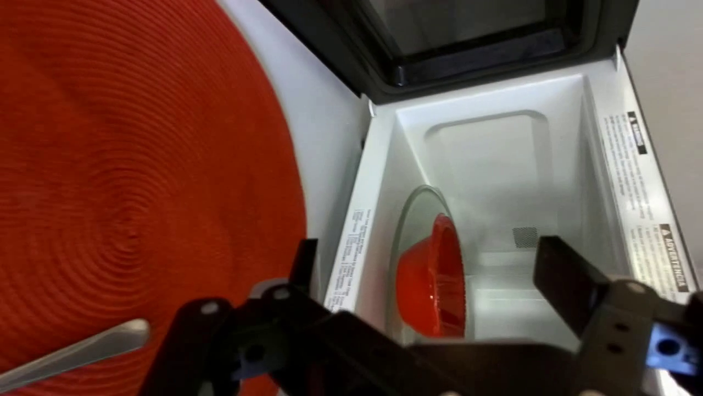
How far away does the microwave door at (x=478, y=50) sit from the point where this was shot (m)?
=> approximately 0.445 m
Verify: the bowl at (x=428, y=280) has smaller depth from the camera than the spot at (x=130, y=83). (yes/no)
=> no
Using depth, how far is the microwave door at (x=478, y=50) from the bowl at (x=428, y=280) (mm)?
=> approximately 259 mm
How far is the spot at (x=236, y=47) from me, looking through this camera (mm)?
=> approximately 320 mm
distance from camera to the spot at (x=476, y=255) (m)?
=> approximately 0.763 m
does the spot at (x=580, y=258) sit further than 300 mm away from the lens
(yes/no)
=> no
